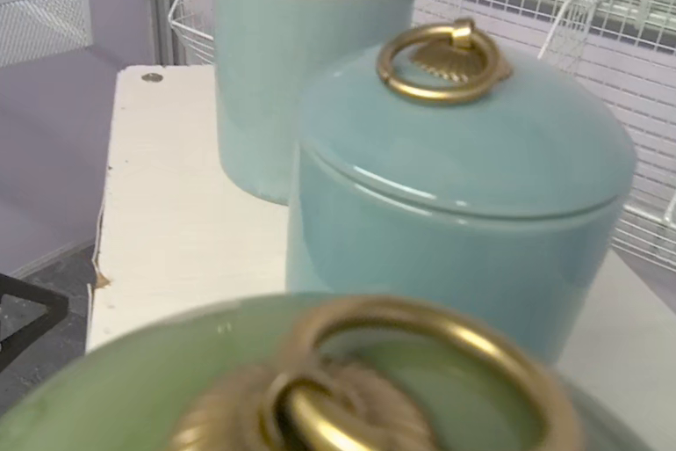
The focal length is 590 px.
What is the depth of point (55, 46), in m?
0.556
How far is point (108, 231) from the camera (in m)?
0.223
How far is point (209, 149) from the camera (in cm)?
28.1
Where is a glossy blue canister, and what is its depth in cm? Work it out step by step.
Pixel: (463, 159)
Edge pixels: (301, 133), (617, 219)
Size in the image = sqrt((617 - 301)^2 + (219 - 133)^2) = 327 px
Real size ≈ 6.4 cm
Distance from the camera = focal length * real size / size in the image = 590 * 6.4 / 327 = 11.5 cm
